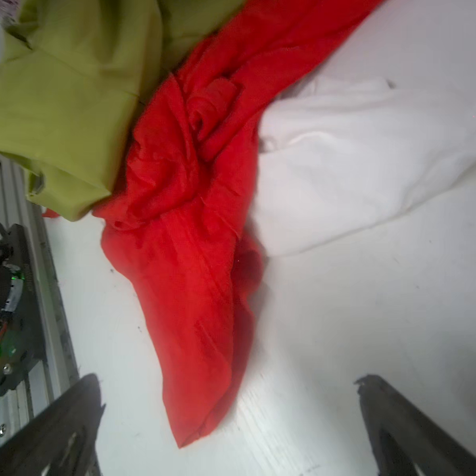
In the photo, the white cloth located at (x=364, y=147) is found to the right of the gripper.
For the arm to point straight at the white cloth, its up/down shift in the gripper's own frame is 0.061 m up.
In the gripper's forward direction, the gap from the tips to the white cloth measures 0.096 m.
